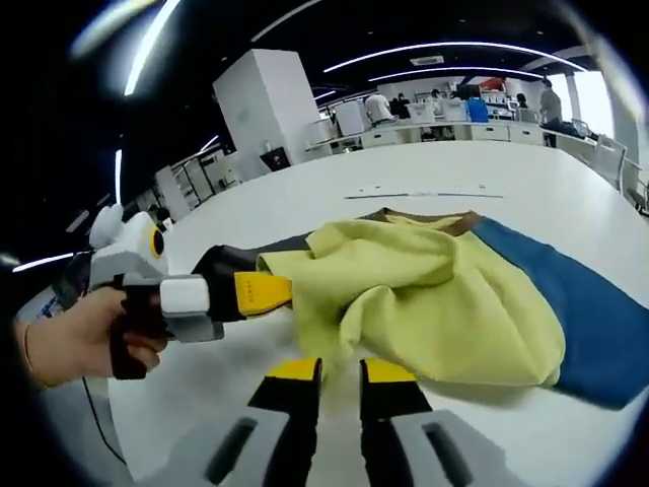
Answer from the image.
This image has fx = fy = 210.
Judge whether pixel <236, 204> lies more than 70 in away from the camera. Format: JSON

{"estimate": false}

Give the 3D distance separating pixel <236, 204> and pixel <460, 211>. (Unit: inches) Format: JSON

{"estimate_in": 32}

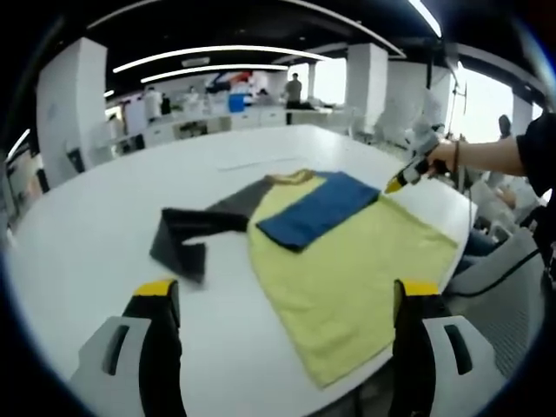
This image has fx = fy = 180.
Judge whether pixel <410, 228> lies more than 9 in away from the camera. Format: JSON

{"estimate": true}

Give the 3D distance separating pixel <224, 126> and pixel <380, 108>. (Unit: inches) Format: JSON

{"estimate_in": 144}

